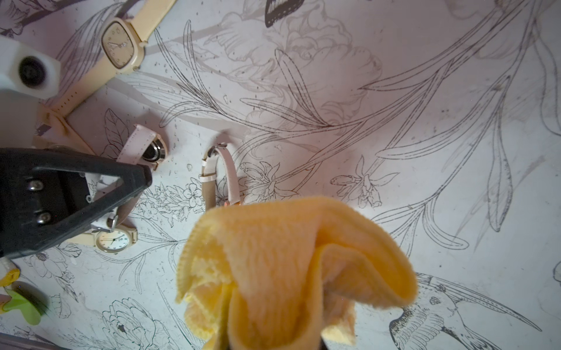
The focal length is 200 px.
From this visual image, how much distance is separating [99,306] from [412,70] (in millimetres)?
455

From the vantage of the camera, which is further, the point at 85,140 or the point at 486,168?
the point at 85,140

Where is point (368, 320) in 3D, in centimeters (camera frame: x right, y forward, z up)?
(8.7, 18.3, -12.9)

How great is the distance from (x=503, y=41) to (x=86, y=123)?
13.08 inches

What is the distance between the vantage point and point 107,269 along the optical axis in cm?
25.9

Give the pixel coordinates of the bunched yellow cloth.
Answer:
(288, 267)

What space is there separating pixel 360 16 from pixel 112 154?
24.6cm

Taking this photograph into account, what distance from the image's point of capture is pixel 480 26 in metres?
0.111

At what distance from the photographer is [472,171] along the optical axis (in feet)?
0.430

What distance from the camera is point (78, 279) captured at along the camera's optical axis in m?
0.283

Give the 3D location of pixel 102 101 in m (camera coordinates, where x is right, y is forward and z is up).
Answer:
(-0.164, 0.186, 0.062)

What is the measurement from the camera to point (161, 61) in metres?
0.162

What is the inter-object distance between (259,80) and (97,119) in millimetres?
171

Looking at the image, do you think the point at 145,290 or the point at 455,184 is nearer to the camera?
the point at 455,184

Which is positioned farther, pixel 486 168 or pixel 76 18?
pixel 76 18

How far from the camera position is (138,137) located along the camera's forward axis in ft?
0.538

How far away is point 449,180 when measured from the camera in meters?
0.136

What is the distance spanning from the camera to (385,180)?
146 millimetres
